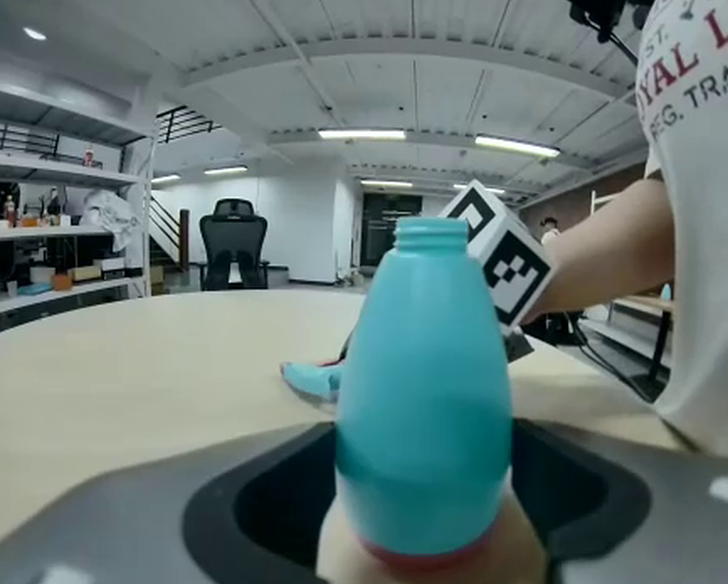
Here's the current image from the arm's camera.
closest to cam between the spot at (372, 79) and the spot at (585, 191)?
the spot at (372, 79)
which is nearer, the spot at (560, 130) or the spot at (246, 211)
the spot at (246, 211)
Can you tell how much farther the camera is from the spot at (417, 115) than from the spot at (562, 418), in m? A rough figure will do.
3.0 m
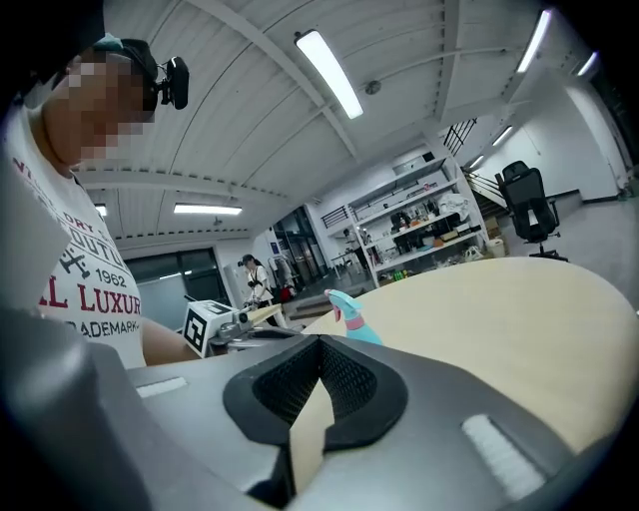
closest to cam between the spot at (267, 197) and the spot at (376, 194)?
the spot at (376, 194)
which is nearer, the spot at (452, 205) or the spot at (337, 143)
the spot at (452, 205)
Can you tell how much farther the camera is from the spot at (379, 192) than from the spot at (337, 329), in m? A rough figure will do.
1.9 m
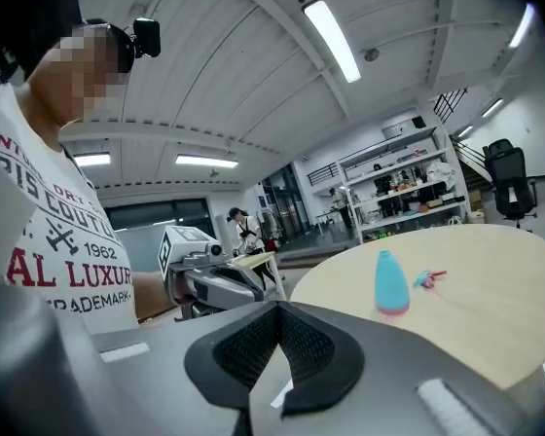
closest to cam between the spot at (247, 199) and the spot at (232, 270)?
the spot at (232, 270)
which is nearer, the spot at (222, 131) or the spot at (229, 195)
the spot at (222, 131)
